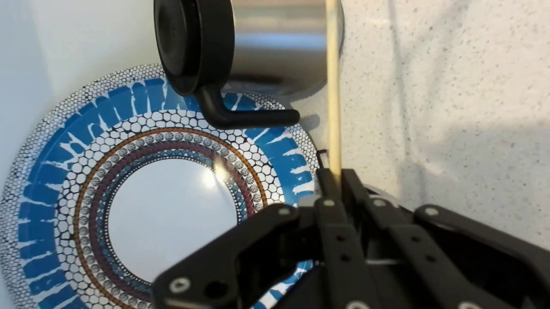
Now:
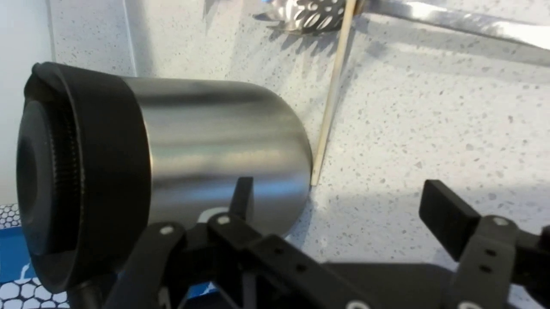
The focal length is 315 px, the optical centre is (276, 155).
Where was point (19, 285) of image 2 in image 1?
[162, 113]
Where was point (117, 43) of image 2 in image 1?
out of view
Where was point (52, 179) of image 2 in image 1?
[183, 25]
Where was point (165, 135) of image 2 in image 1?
out of view
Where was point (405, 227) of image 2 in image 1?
[403, 60]
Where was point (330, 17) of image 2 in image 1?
out of view
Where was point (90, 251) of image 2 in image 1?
[206, 67]
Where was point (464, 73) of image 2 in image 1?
out of view
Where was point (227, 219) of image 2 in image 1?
on the gripper
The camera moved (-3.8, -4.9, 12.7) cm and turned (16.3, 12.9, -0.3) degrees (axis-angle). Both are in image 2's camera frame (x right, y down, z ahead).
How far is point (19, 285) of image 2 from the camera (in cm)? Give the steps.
Match in image 1: (162, 113)
Lens distortion: small
Corrected for the turn = (162, 113) rotated by (-16.3, -12.9, 0.3) degrees = (72, 203)
Parallax in y = 203 − 285 = -82 px
Pixels from centre = 203 − 155 = 48 px
Depth = (focal length × move down − pixels from centre × move ahead) / parallax = (315 × (-4.9) − 48 × 12.7) / (-82) = (-1543.5 − 609.6) / (-82) = -2153.1 / (-82) = 26.3 cm
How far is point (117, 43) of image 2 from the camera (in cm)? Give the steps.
Match in image 1: out of view, so can't triangulate
Estimated depth ≈ 50.2 cm
